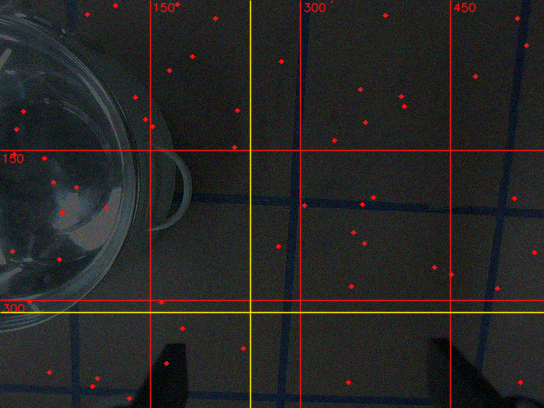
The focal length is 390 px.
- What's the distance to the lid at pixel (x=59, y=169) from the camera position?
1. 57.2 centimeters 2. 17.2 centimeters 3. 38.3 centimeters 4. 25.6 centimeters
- 3
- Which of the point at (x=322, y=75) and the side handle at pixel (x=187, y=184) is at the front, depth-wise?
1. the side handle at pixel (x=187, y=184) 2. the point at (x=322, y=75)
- 1
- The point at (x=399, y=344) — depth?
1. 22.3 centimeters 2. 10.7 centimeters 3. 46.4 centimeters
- 3
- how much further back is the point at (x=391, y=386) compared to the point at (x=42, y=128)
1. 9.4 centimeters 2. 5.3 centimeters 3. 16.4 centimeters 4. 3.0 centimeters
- 1
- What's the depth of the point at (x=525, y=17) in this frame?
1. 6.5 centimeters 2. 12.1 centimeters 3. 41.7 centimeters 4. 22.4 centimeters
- 3
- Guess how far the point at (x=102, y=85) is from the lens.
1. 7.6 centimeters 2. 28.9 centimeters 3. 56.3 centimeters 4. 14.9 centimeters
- 2
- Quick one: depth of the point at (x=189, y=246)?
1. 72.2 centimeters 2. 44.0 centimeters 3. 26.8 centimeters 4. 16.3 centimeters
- 2
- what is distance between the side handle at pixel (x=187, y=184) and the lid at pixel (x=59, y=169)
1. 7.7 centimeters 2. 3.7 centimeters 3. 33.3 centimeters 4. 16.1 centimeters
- 4
